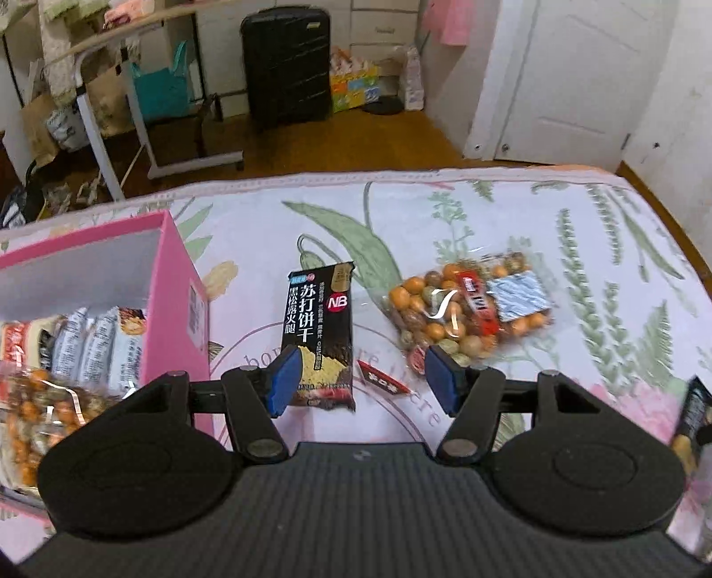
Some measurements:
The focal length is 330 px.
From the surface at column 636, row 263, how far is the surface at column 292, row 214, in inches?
My estimate is 17.5 in.
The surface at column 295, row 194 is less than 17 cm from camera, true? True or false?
False.
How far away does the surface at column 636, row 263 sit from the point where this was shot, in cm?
It's about 32.7 cm away.
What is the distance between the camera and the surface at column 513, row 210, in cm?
The surface at column 513, row 210 sits about 37.5 cm away.
